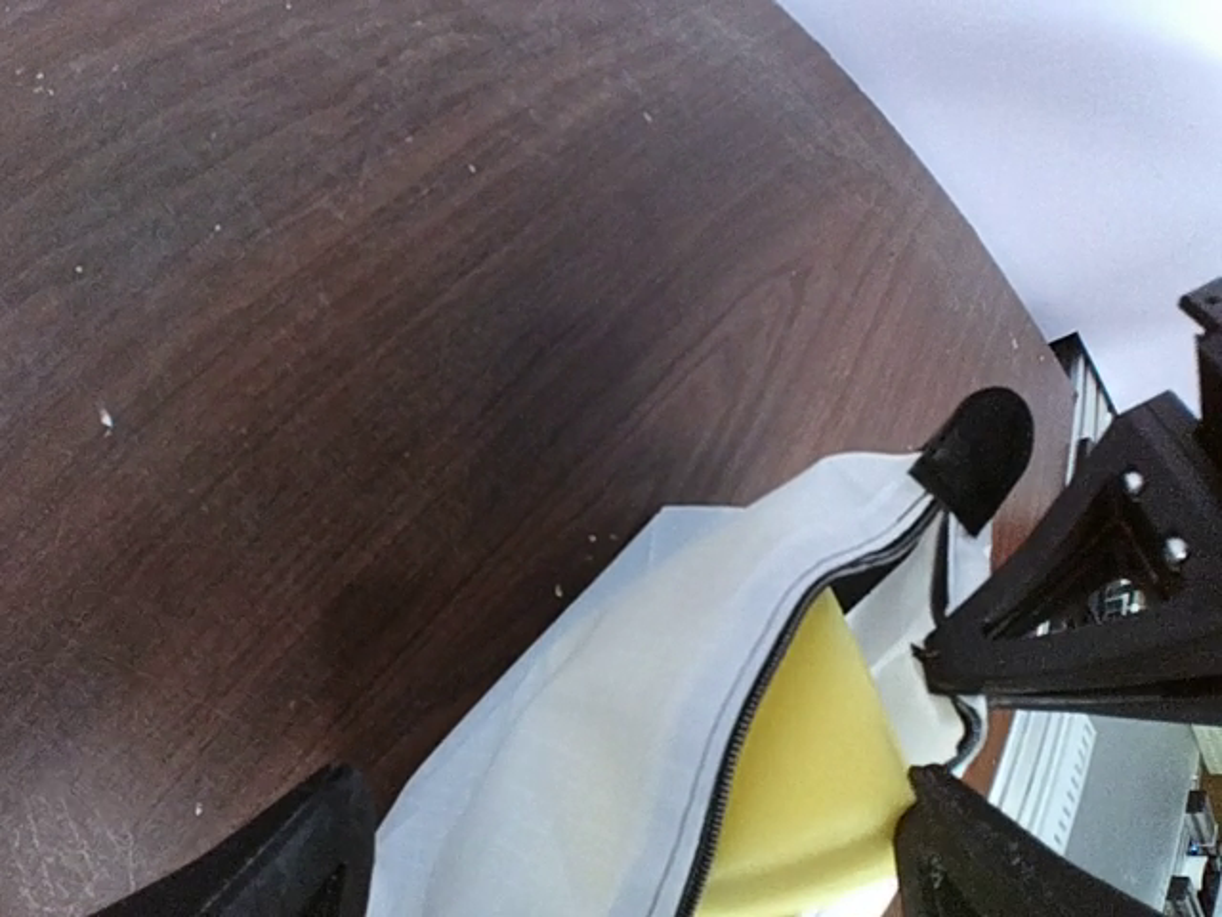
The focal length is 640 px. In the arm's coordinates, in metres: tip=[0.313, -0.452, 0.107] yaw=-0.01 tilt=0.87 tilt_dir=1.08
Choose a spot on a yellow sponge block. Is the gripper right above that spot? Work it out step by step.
Yellow sponge block: at (821, 793)
Going straight down, the gripper lands at: (475, 750)
Gap right in the image ≈ 0.032 m
Gap up in the image ≈ 0.000 m
Image right, in the arm's axes = (cos(yaw), sin(yaw)) = (cos(-0.01), sin(-0.01)) = (1.000, -0.010)
Image up, in the arm's axes = (-sin(yaw), cos(yaw)) = (0.010, 1.000)
Move = gap right × image right + gap up × image up = 0.032 × (1.000, -0.010) + 0.000 × (0.010, 1.000) = (0.032, 0.000) m
Target = tip + move = (0.313, -0.452) + (0.032, 0.000) = (0.345, -0.452) m
Distance to move = √(0.032² + 0.000²) = 0.032 m
Lined up (within 0.02 m)? 0.032 ≥ 0.02, so no
